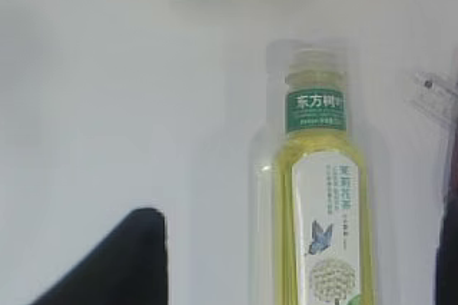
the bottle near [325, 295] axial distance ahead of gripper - 9.6 in
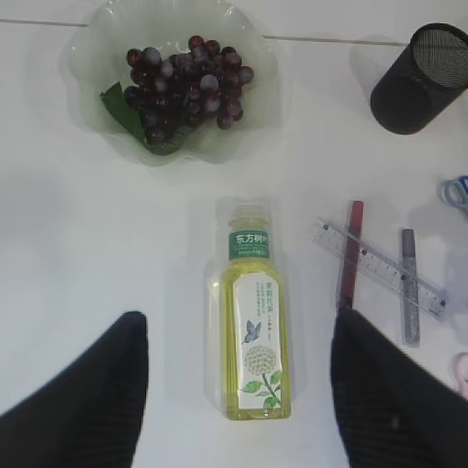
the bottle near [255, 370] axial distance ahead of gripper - 9.7 in
